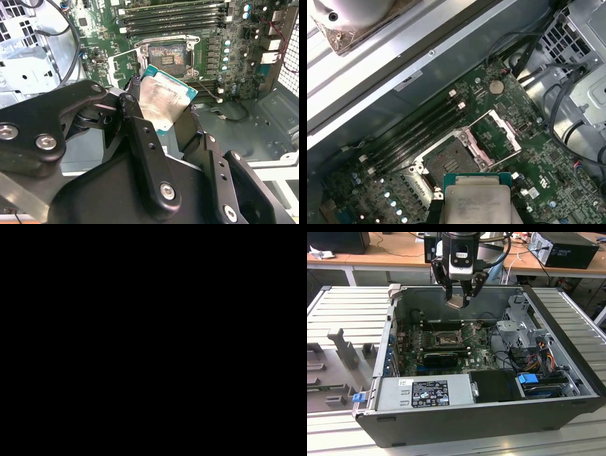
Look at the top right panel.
depth of the cpu cover located at (496, 135)
Answer in inches. Leave out the unit.
12.8
Would the point at (430, 110) be more than 19in from the camera in this shot? Return a boolean.
false
For this image, determine the depth of the point at (535, 196). Answer in inches. Leave out the unit.
12.3
How far away from the viewer does the point at (352, 84) sit, in inches? Leave out the unit.
14.3
Is the point at (360, 128) in excess of 21in from the lens? Return a boolean.
false
Out of the point at (465, 58) and the point at (431, 177), which is closer in?
point at (465, 58)
